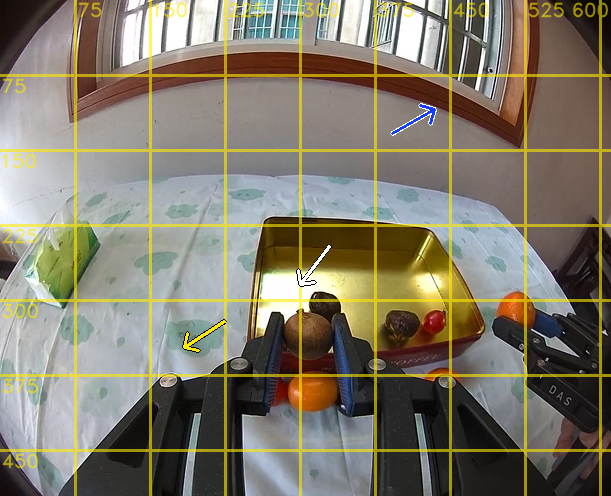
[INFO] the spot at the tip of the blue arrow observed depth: 485 millimetres
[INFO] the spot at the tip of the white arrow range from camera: 274 millimetres
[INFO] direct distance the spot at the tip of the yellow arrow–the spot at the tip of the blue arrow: 747 millimetres
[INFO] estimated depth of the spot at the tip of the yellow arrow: 197 millimetres
